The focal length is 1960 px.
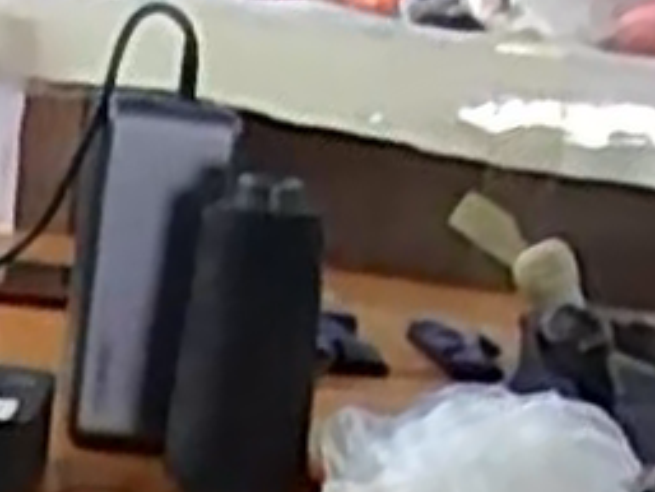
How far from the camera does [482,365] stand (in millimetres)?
996

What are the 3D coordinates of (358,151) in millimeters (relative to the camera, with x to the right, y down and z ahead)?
(21, -64, 1349)

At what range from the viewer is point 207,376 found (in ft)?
2.205

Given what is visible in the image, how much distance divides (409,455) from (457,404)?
43 millimetres

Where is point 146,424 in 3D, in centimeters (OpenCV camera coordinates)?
(-6.6, 6.5, 71.2)

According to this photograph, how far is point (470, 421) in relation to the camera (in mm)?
639

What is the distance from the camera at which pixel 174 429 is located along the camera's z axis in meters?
0.672

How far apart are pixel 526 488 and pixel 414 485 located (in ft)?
0.125

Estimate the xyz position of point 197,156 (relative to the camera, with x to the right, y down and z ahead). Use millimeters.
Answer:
(-48, -33, 727)

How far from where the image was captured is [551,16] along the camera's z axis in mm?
1475

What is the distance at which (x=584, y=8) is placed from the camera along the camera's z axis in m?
1.470

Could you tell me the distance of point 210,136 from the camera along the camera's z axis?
72.8cm

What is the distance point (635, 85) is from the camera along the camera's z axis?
4.547ft

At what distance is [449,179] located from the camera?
1307mm

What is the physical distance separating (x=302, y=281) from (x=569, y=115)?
0.692 m
